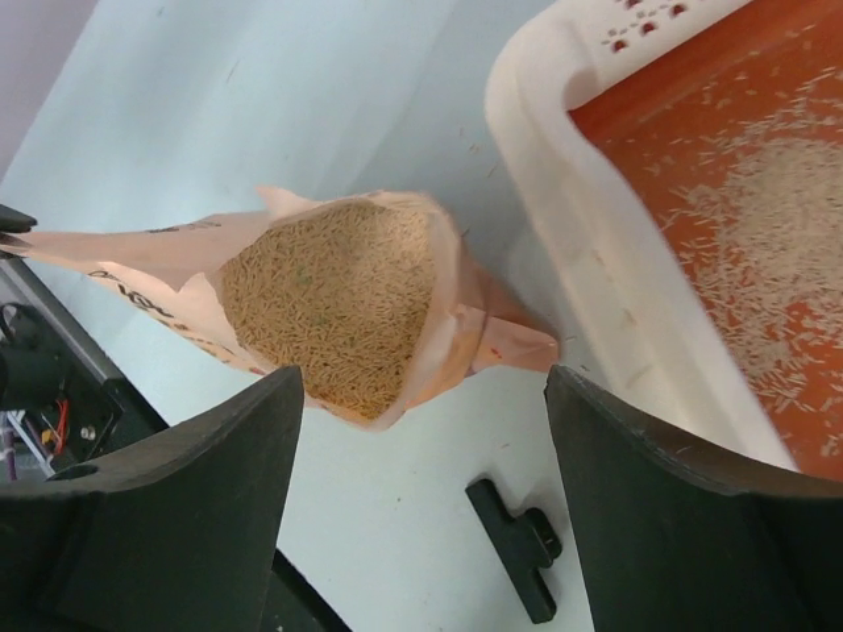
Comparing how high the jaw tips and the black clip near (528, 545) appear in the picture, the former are higher.
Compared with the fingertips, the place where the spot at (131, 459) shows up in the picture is lower.
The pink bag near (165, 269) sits 11 cm from the gripper's fingertips.
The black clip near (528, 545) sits 25 cm from the gripper's fingertips.
